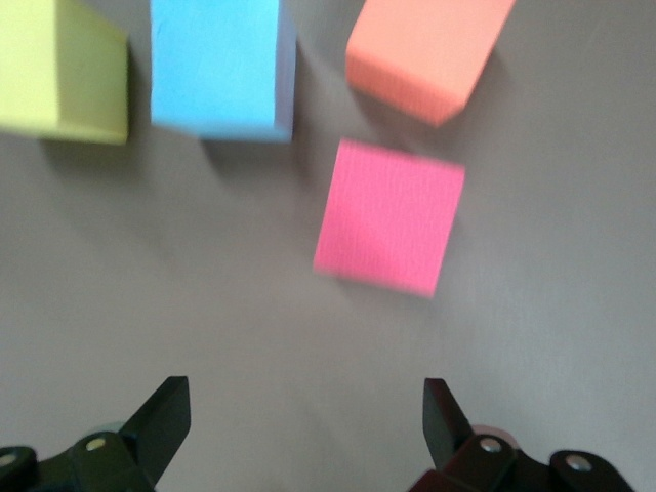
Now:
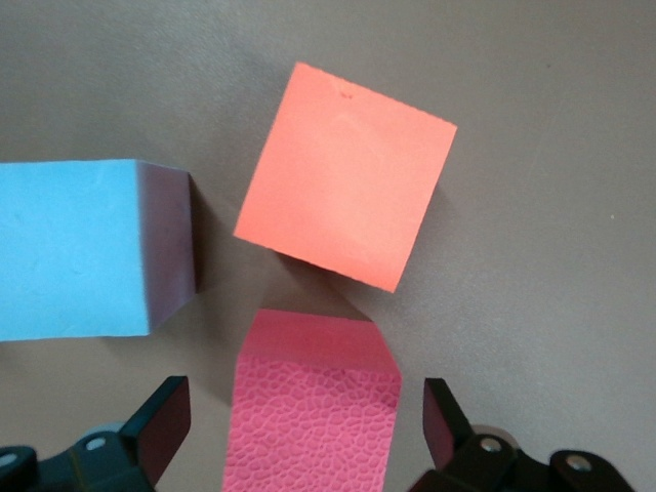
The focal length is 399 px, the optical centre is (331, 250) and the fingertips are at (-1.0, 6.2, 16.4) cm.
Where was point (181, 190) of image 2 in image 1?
[293, 43]
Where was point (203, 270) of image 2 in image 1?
[299, 120]
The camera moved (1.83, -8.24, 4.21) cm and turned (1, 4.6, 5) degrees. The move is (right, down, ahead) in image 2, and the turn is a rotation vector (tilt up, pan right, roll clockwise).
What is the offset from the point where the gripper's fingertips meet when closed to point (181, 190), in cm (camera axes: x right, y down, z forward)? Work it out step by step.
In image 1: (293, 43)
Lens distortion: small
Corrected for the turn = (293, 43) rotated by (-1, -4.6, -5) degrees = (243, 55)
Parallax in y = 55 - 190 = -135 px
Pixels from centre = 55 - 250 = -195 px
Depth = (focal length × move down - pixels from centre × move ahead) / parallax = (399 × (-8.24) - (-195) × 4.21) / (-135) = (-3287.76 - (-820.95)) / (-135) = -2466.81 / (-135) = 18.3 cm
Right of the camera = (x - centre x) × depth / focal length = (181 - 331) × 18.3 / 399 = -6.9 cm
Down from the camera = (y - centre y) × depth / focal length = (190 - 250) × 18.3 / 399 = -2.8 cm
Offset = (right, down, depth) - fingertips = (-6.9, -2.8, 18.3) - (-1.0, 6.2, 16.4) = (-5.9, -9.0, 1.9) cm
If I closed now, would that point be between the fingertips? no
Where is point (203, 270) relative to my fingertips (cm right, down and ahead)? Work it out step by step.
In image 1: (299, 120)
Lens distortion: small
Corrected for the turn = (299, 120) rotated by (-1, -4.6, -5) degrees = (256, 131)
Parallax in y = 131 - 270 = -139 px
Pixels from centre = 131 - 250 = -119 px
Depth = (focal length × move down - pixels from centre × move ahead) / parallax = (399 × (-8.24) - (-119) × 4.21) / (-139) = (-3287.76 - (-500.99)) / (-139) = -2786.77 / (-139) = 20.0 cm
Right of the camera = (x - centre x) × depth / focal length = (203 - 331) × 20.0 / 399 = -6.4 cm
Down from the camera = (y - centre y) × depth / focal length = (270 - 250) × 20.0 / 399 = 1.0 cm
Offset = (right, down, depth) - fingertips = (-6.4, 1.0, 20.0) - (-1.0, 6.2, 16.4) = (-5.4, -5.2, 3.6) cm
If I closed now, would that point be between the fingertips? no
